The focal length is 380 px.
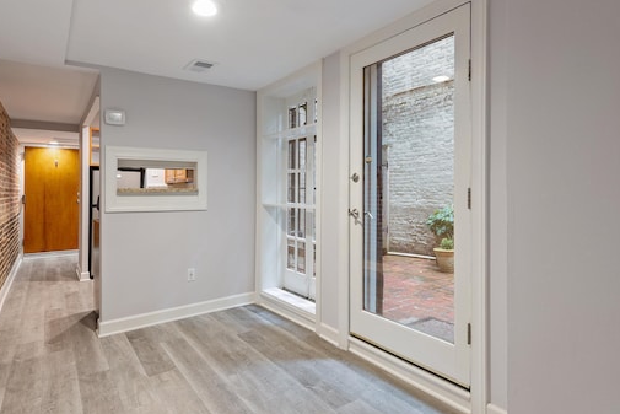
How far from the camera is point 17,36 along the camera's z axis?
7.92ft

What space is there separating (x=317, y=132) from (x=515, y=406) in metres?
2.23

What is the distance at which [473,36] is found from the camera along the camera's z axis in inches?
80.0

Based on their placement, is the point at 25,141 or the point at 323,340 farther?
the point at 25,141

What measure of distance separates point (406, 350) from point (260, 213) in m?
2.09

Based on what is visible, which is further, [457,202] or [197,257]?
[197,257]

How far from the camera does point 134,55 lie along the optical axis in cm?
291

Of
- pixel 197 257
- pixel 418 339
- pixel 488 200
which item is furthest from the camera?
pixel 197 257

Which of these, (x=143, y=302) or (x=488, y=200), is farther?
(x=143, y=302)

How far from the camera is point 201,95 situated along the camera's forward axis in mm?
3682

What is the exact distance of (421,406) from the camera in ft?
7.13

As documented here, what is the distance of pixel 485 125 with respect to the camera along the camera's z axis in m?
1.99

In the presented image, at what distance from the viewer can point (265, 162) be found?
3968mm

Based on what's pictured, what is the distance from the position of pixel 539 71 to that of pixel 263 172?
2819 mm

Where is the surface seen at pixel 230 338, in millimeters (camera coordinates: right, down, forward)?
(-661, 1079, 3136)

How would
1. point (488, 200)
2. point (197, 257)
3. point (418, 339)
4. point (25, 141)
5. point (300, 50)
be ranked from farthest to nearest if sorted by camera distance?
point (25, 141) > point (197, 257) > point (300, 50) > point (418, 339) > point (488, 200)

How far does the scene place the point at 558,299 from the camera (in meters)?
1.48

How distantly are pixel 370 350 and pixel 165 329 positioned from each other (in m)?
1.80

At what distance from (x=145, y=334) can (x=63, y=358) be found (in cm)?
62

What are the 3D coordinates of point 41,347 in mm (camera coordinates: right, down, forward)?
(-2102, 1091, 2920)

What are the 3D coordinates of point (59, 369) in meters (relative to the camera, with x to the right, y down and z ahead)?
(-1.71, 1.10, 2.56)

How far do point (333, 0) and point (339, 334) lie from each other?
2299 millimetres

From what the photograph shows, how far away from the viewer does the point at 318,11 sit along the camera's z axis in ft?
7.45
